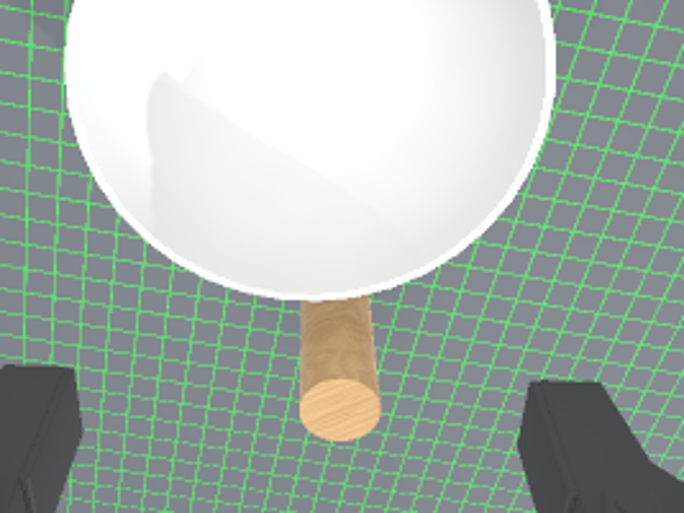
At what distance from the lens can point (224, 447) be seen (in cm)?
44.3

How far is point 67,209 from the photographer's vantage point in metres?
0.367

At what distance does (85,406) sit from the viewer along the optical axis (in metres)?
0.426

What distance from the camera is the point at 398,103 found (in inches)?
13.42

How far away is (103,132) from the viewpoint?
30.0cm

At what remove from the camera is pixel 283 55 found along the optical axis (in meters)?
0.330

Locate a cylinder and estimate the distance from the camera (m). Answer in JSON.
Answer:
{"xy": [339, 368], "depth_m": 0.321}

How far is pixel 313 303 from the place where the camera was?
0.363 meters

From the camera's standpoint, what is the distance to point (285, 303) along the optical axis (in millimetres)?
397

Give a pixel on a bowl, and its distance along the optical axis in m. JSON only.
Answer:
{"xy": [311, 65], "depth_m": 0.333}

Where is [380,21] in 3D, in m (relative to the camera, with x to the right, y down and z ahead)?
(0.014, -0.091, 0.325)

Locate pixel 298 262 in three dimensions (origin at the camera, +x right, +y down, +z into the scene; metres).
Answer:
(-0.018, 0.003, 0.335)
